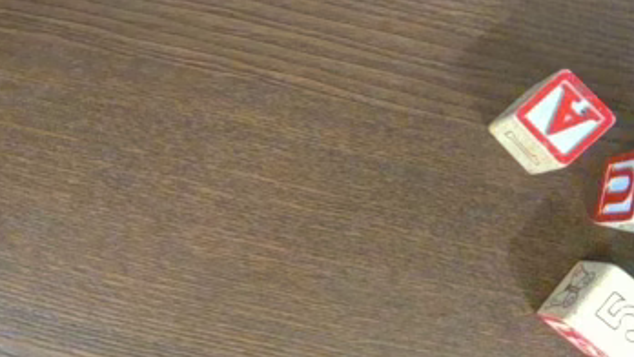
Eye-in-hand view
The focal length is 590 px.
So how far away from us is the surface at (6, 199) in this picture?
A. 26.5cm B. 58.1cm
A. 26.5cm

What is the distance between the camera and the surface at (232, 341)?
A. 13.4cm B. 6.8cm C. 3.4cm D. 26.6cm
D. 26.6cm

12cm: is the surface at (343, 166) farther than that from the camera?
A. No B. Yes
B. Yes

